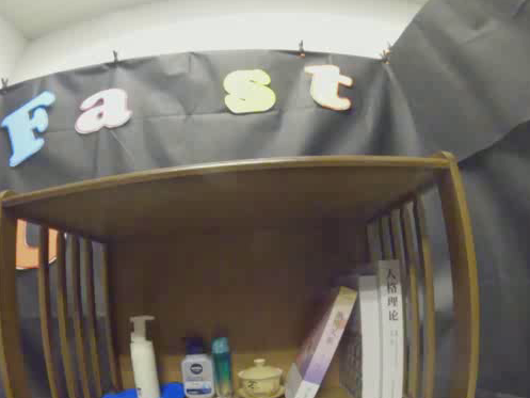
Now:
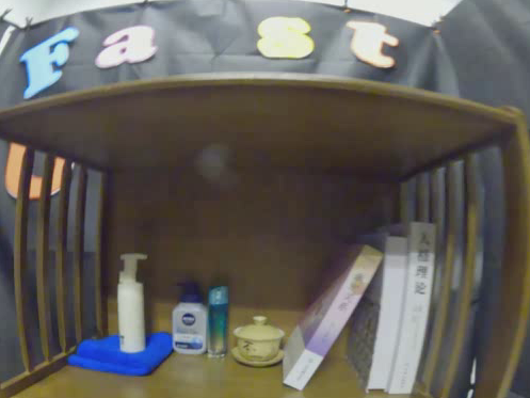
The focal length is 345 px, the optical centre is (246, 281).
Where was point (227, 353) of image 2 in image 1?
[234, 394]
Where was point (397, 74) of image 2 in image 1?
[354, 114]
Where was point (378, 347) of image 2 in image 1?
[365, 370]
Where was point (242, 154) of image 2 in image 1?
[226, 219]
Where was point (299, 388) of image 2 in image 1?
out of view
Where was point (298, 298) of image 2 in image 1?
[290, 339]
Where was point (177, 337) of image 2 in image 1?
[188, 385]
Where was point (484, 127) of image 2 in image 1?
[424, 174]
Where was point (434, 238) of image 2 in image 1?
[398, 272]
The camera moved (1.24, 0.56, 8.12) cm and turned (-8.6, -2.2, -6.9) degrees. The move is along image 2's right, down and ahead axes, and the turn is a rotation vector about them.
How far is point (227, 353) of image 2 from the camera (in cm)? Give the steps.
Match in image 1: (234, 394)
Lens distortion: too large to triangulate
Depth: about 59.6 cm
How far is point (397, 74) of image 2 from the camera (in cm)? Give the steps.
Match in image 1: (354, 114)
Lens distortion: too large to triangulate
Depth: about 88.2 cm
